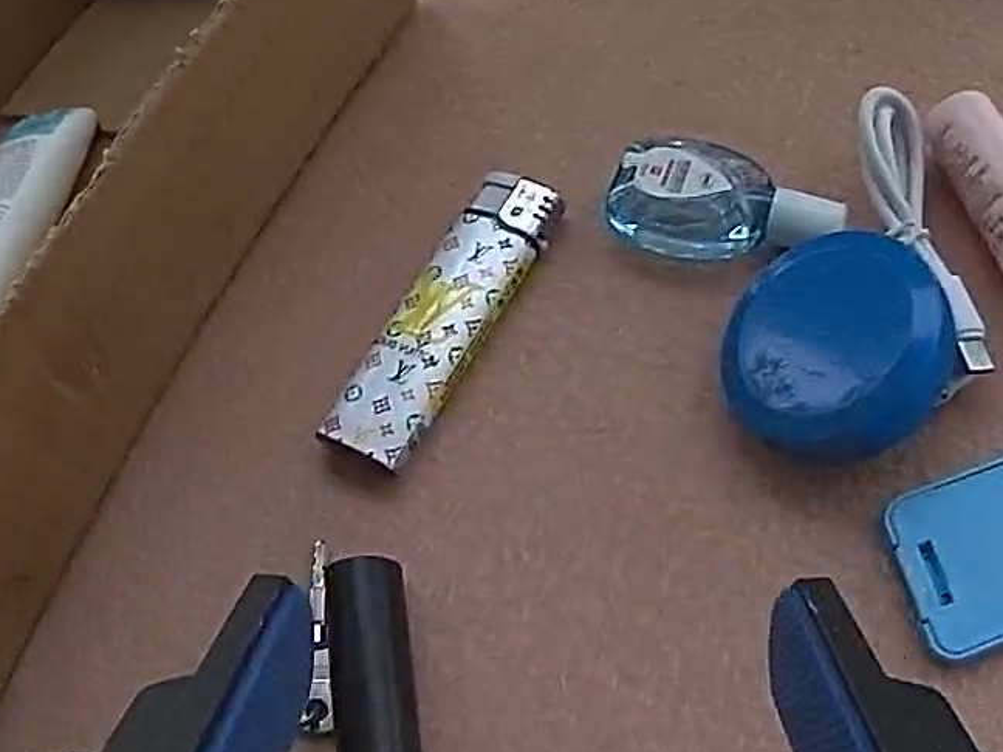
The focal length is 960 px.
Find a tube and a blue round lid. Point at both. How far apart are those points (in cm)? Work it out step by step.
Tube: pixel (11, 198), depth ≈ 25.3 cm
Blue round lid: pixel (838, 352), depth ≈ 17.9 cm
Offset across the image ≈ 22.0 cm
Depth offset = 25.3 - 17.9 = 7.4 cm
Straight-line distance = sqrt(offset across the image^2 + depth offset^2) = sqrt(22.0^2 + 7.4^2) = 23.2 cm
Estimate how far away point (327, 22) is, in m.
0.254
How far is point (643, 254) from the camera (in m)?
0.229
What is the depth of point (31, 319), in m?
0.183
